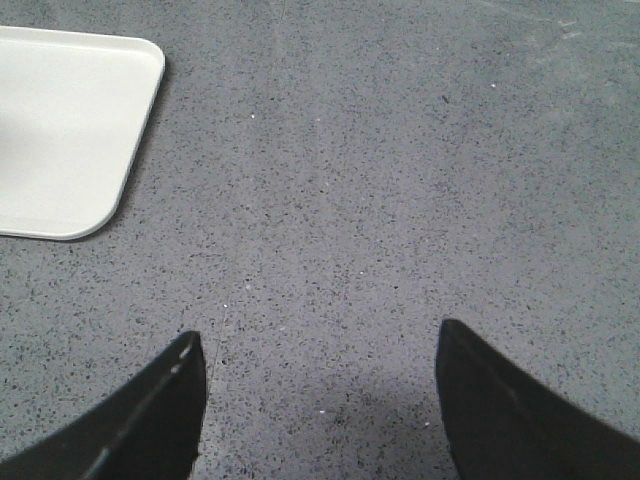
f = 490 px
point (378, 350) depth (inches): 13.2
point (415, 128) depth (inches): 17.6
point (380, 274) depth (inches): 14.4
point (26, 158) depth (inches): 15.9
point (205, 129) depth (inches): 17.0
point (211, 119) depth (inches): 17.3
